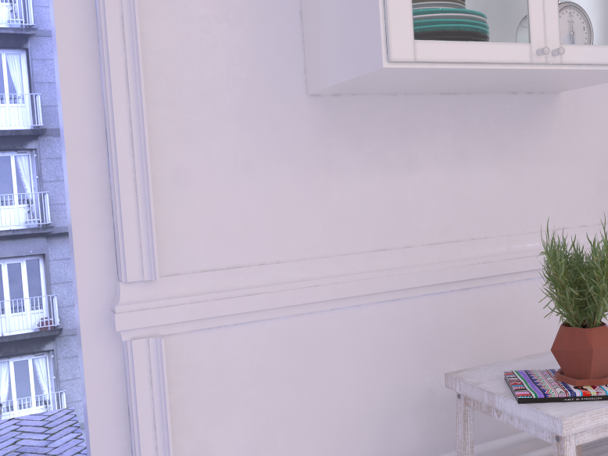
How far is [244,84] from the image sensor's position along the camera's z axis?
165 cm

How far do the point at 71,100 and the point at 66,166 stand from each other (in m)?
0.15

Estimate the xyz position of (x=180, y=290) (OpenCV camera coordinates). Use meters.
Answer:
(-0.28, 0.14, 1.61)

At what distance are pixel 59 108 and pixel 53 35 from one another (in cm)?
17

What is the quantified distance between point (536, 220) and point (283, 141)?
82cm

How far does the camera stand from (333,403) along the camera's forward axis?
5.82 ft

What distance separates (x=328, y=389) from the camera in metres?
1.77

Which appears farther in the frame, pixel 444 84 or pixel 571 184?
pixel 571 184

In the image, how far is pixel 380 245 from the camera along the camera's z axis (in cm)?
181

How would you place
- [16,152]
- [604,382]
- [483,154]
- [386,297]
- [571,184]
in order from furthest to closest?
[16,152], [571,184], [483,154], [386,297], [604,382]

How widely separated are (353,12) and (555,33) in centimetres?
46

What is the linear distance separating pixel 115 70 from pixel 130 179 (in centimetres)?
24

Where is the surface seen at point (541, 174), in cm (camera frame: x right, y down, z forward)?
(70, -16, 202)

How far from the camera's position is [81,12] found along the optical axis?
1553 mm

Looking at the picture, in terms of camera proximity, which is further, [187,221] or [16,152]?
[16,152]

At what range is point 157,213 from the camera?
1.59 m

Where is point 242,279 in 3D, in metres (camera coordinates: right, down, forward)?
(-0.15, 0.12, 1.66)

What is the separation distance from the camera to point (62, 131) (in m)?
1.59

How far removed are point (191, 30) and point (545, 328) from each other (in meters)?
1.31

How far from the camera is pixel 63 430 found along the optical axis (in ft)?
10.3

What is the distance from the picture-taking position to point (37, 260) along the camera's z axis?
4.63 metres

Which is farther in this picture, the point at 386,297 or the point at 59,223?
the point at 59,223

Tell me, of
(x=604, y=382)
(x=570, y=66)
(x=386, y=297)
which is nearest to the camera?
(x=604, y=382)
